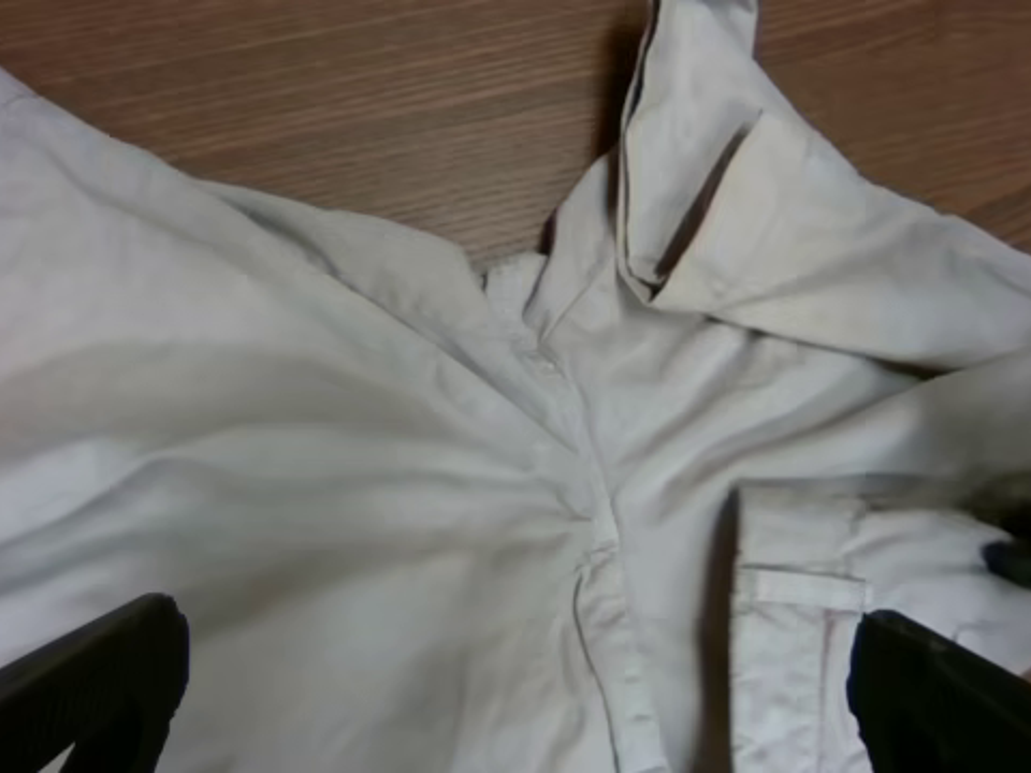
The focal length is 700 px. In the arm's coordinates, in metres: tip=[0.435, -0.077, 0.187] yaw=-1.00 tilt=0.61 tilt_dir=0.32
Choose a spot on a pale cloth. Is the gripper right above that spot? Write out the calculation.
Pale cloth: pixel (471, 494)
Going straight down, the gripper lands at: (439, 533)
Gap right in the image: about 0.012 m
Gap up in the image: about 0.016 m
Image right, in the arm's axes = (cos(yaw), sin(yaw)) = (cos(-1.00), sin(-1.00)) = (0.540, -0.841)
Image up, in the arm's axes = (-sin(yaw), cos(yaw)) = (0.841, 0.540)
Move = gap right * image right + gap up * image up = 0.012 * (0.540, -0.841) + 0.016 * (0.841, 0.540) = (0.020, -0.001) m
Target = tip + move = (0.435, -0.077) + (0.020, -0.001) = (0.455, -0.078) m
Distance to move = sqrt(0.020^2 + (-0.001)^2) = 0.02002 m
Lined up (within 0.02 m)? 0.02002 >= 0.02, so no
